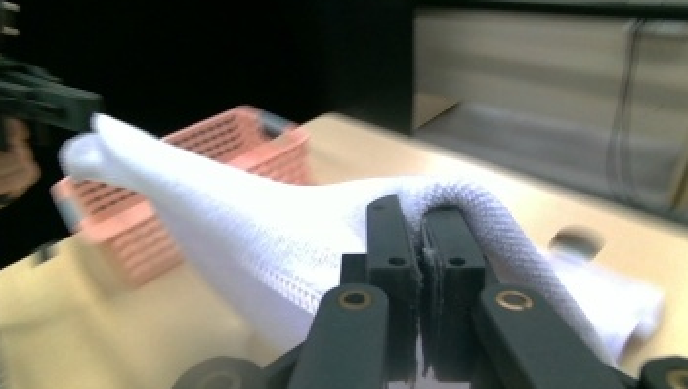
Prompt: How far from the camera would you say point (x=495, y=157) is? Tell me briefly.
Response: In camera coordinates, point (x=495, y=157) has a depth of 71.9 in.

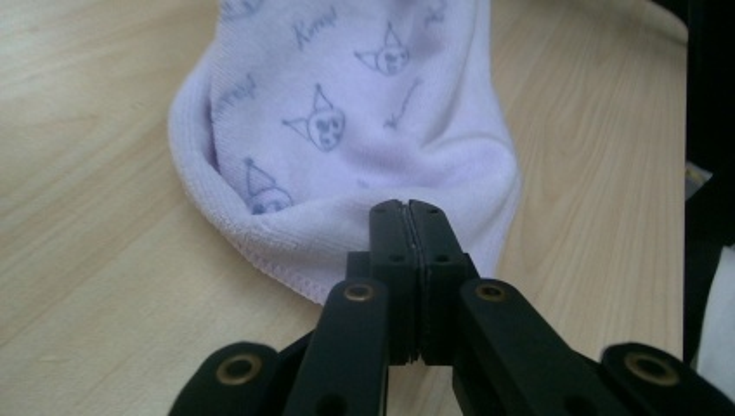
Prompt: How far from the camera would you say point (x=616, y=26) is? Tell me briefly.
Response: In camera coordinates, point (x=616, y=26) has a depth of 12.6 in.

